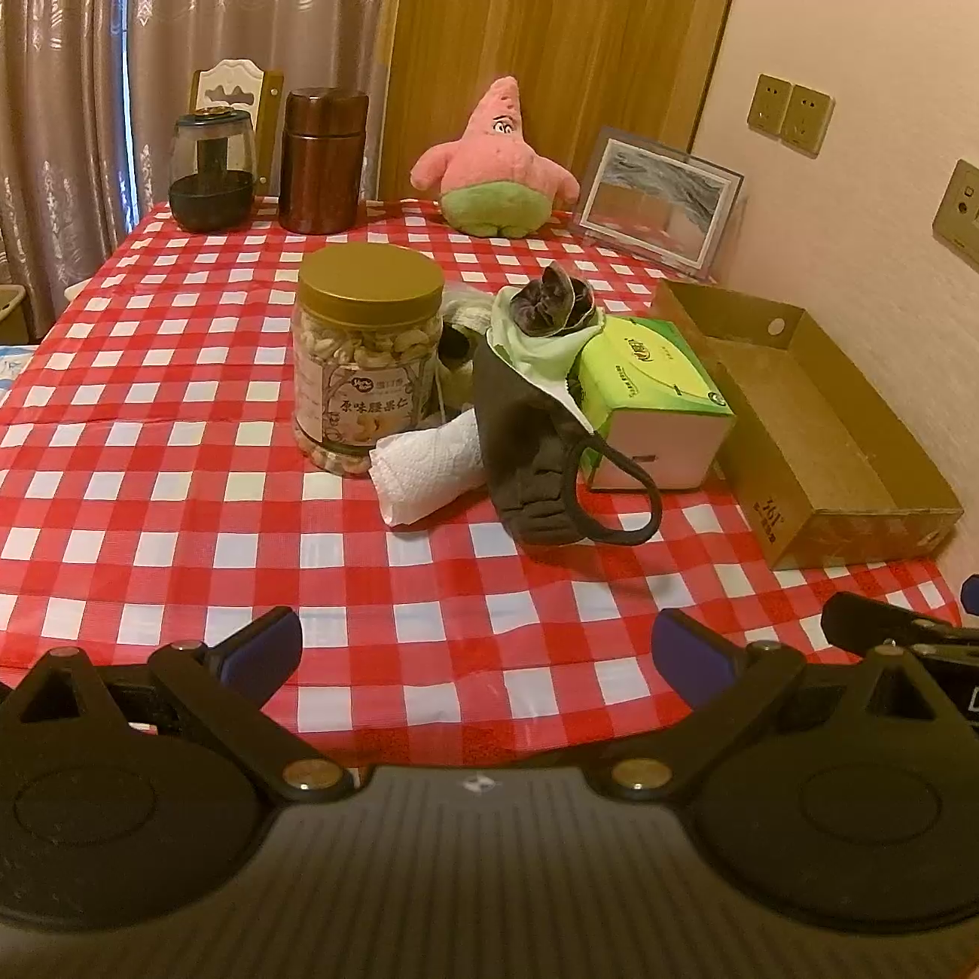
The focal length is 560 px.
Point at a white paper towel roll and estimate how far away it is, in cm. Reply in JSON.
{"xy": [419, 471], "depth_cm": 33.7}
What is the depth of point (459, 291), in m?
0.43
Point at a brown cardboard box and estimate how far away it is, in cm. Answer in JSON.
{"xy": [833, 484], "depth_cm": 45.0}
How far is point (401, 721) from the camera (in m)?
0.26
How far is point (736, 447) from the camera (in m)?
0.42
